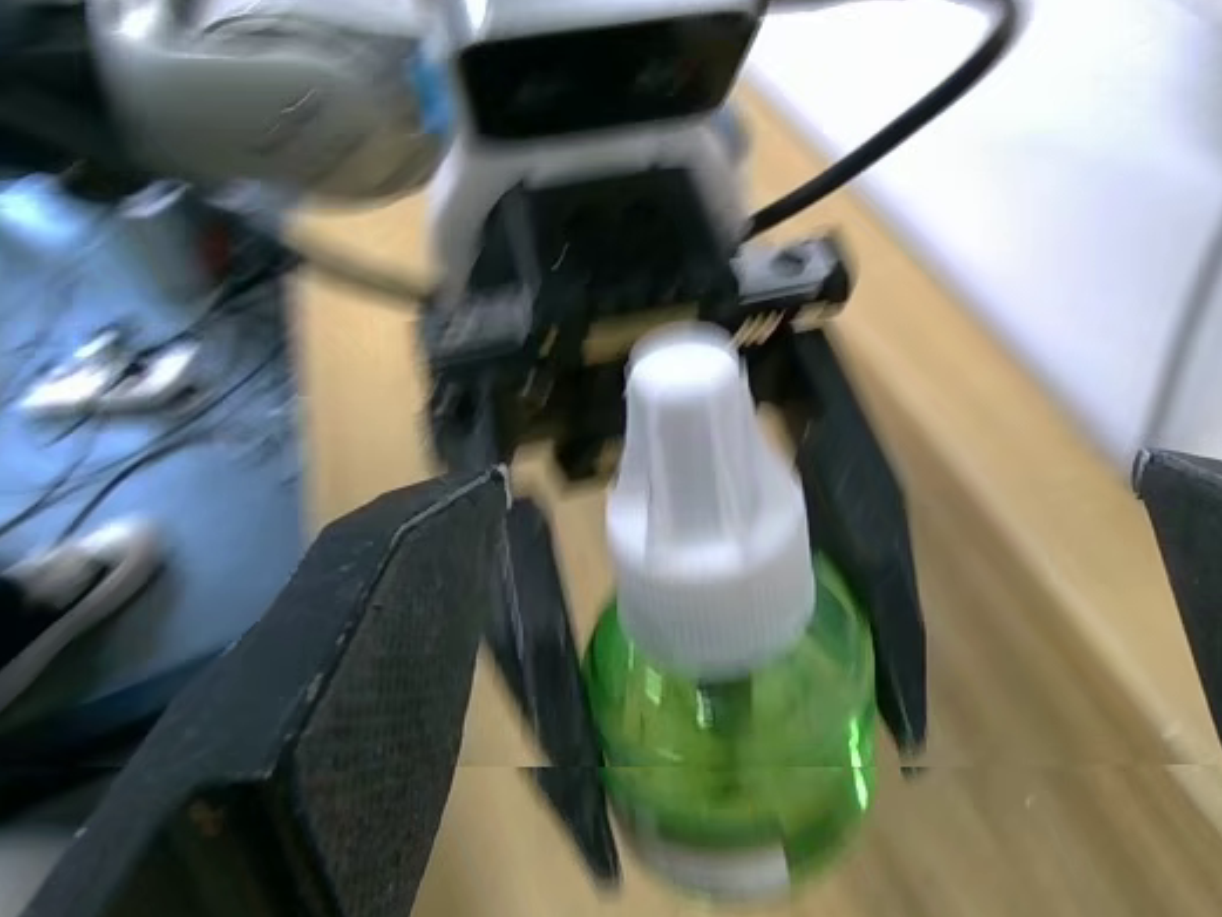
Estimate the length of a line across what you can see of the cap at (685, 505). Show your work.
Actual size: about 2.4 cm
Edge pixels: (606, 519), (800, 487)
Size in the image = sqrt((800 - 606)^2 + (519 - 487)^2) = 197 px
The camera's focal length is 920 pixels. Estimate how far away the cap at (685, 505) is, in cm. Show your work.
Distance = focal length * actual size / size in the image = 920 * 2.4 / 197 = 11.2 cm
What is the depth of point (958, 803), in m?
0.249
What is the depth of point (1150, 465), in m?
0.103
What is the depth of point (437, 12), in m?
0.120
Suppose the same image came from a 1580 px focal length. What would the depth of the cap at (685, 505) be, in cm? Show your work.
Distance = focal length * actual size / size in the image = 1580 * 2.4 / 197 = 19.2 cm
